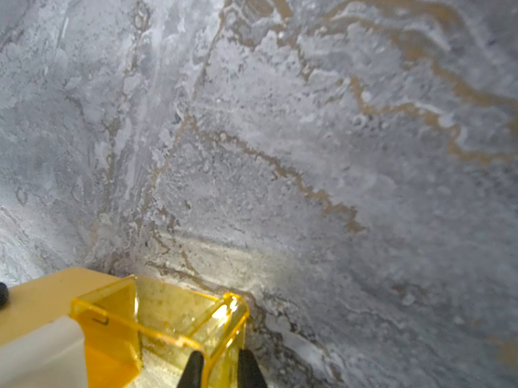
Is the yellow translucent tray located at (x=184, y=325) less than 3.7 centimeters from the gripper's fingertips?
yes
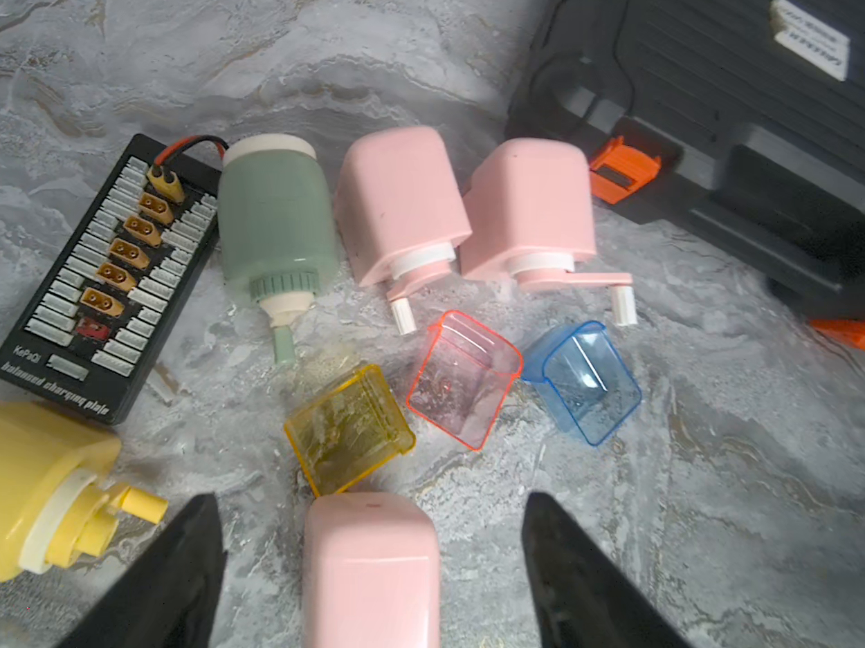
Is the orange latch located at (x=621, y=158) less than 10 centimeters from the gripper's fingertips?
no
